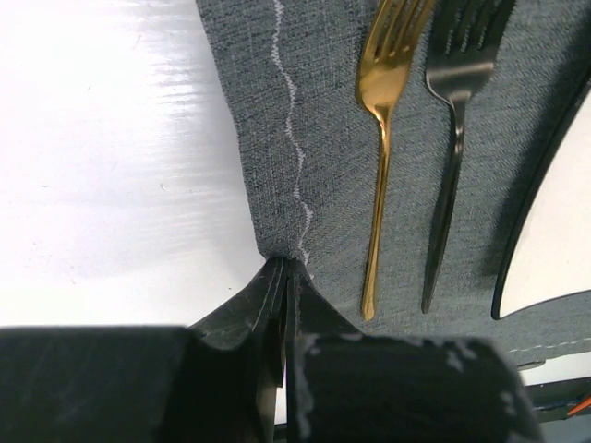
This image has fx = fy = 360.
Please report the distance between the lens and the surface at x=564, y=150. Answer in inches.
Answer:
6.2 inches or so.
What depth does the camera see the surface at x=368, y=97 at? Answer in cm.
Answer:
Estimated at 13.1 centimetres.
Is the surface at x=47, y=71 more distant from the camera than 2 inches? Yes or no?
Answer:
yes
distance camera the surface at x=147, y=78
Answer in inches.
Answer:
Estimated at 5.0 inches.
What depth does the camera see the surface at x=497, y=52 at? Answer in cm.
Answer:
It's about 12.8 centimetres away.
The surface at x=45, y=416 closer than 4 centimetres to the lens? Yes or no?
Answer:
yes
